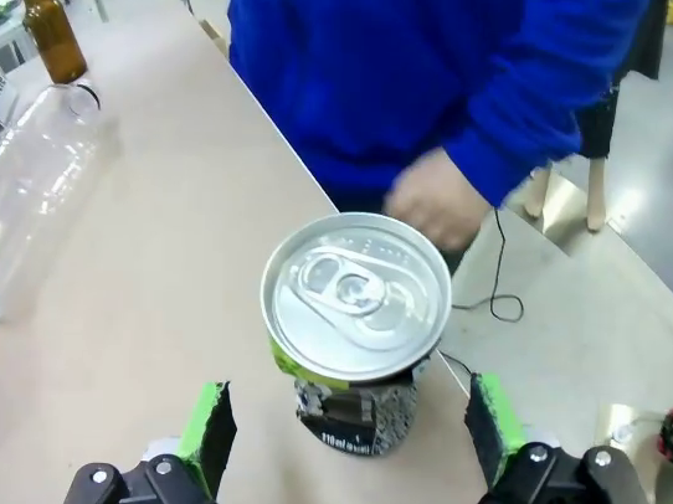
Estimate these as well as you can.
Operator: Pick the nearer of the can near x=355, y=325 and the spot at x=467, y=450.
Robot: the can near x=355, y=325
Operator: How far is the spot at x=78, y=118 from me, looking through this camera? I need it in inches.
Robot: about 13.8 in
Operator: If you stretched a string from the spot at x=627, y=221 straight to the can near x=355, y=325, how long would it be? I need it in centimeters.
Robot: about 161.6 cm
